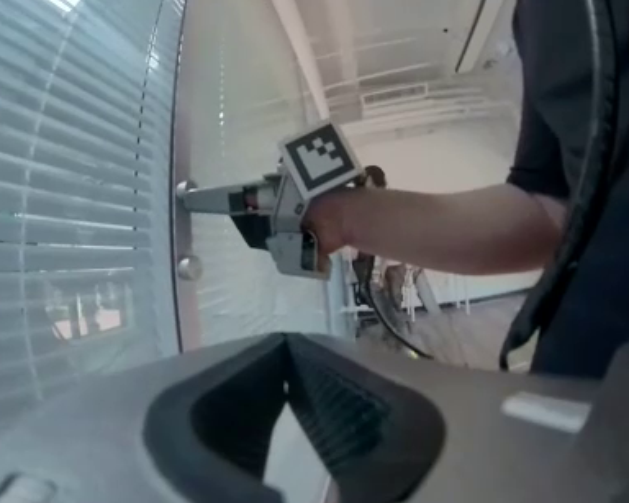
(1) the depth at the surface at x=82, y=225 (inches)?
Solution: 6.5 in.
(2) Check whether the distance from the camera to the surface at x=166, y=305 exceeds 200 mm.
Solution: Yes.
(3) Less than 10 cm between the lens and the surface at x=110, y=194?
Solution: No.
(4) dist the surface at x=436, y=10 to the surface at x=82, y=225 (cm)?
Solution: 322.7 cm.
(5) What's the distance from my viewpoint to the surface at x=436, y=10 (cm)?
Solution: 174.0 cm.
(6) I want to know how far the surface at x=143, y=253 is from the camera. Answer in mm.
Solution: 236 mm.
